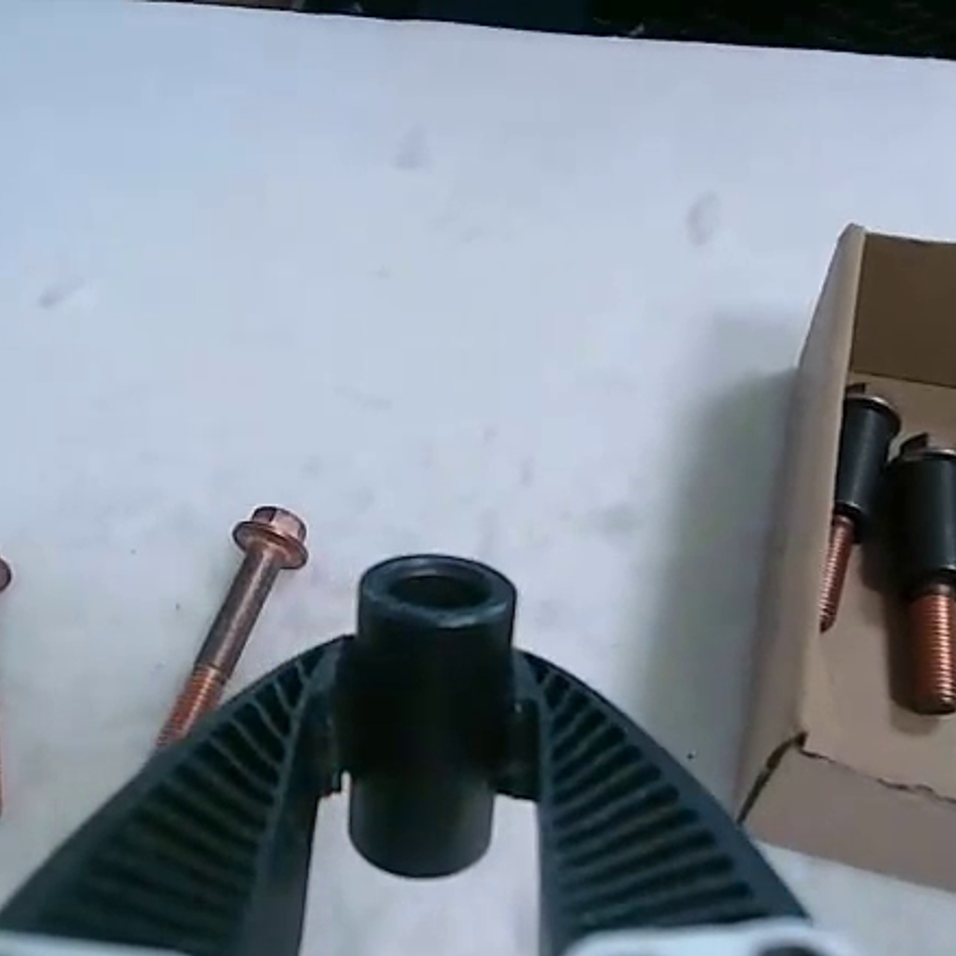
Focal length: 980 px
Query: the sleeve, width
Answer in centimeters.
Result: 2.1
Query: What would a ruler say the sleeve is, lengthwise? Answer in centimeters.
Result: 4.2
